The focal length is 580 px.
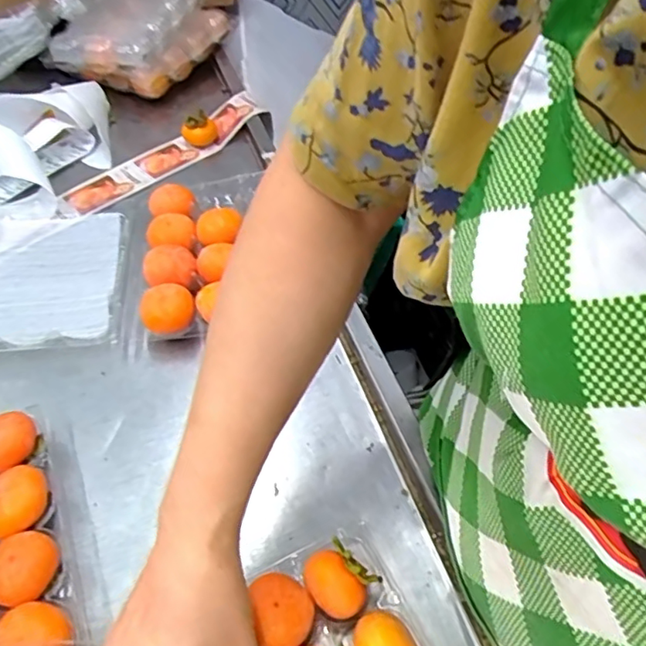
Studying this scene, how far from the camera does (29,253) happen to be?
63.1 centimetres

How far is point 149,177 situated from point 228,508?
21.57 inches

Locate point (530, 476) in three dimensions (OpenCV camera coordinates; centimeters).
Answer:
(9.1, 6.8, 25.4)

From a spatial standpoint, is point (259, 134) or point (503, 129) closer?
point (503, 129)

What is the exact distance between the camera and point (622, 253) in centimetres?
15.0

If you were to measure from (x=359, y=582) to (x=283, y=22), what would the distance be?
41.58 inches

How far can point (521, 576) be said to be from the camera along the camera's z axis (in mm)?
281

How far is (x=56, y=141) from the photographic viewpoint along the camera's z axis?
753 mm

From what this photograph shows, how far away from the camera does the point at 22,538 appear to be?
0.402 meters

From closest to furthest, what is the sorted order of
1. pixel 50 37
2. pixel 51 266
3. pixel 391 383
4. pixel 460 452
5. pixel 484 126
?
pixel 484 126 < pixel 460 452 < pixel 391 383 < pixel 51 266 < pixel 50 37

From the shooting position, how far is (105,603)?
41.6 centimetres

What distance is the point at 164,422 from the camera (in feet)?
1.658

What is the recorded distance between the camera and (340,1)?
1.206 metres

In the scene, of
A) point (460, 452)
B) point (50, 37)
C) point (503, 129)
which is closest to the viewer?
point (503, 129)

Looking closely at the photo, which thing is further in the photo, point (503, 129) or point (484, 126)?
point (484, 126)

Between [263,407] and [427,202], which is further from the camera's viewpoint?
[263,407]

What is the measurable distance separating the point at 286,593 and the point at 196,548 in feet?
0.381

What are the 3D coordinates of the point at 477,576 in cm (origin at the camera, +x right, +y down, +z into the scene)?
(8.6, 14.2, 32.1)

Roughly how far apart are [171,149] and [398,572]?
0.596 metres

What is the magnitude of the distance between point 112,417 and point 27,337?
12.4 centimetres

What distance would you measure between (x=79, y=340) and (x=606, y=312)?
49.5 cm

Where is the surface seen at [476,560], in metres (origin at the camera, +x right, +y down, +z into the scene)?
(0.085, 0.132, 0.321)

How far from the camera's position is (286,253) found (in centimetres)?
30.8
